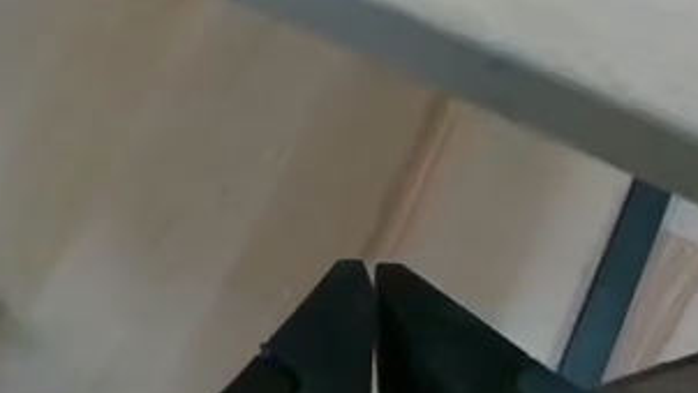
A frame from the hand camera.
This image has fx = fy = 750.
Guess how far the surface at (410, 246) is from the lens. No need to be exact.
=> roughly 218 mm
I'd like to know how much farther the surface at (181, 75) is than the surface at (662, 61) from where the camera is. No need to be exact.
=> roughly 163 mm
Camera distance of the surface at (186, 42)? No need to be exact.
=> roughly 237 mm
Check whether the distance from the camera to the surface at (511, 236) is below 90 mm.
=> no
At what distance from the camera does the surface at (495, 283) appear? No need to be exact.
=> roughly 216 mm
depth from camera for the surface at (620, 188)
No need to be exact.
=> roughly 230 mm
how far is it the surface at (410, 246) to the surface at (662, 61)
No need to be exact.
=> roughly 151 mm
